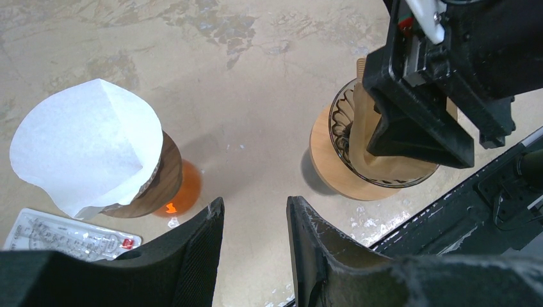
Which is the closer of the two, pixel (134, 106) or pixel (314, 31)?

That's pixel (134, 106).

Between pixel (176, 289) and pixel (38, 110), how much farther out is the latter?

It's 14.0cm deeper.

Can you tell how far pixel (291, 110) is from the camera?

45.8cm.

